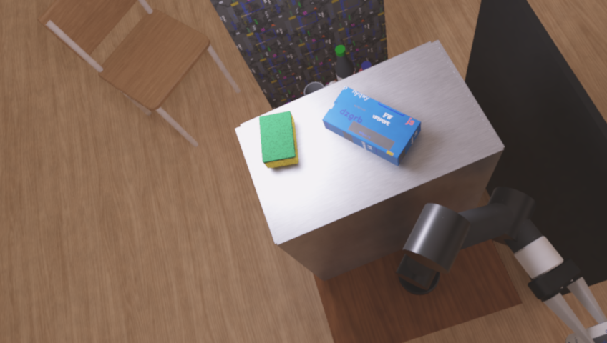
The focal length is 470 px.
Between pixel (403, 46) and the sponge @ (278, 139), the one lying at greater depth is pixel (403, 46).
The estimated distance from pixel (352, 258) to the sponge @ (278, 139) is 0.47 meters.
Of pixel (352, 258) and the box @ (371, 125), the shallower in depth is the box @ (371, 125).
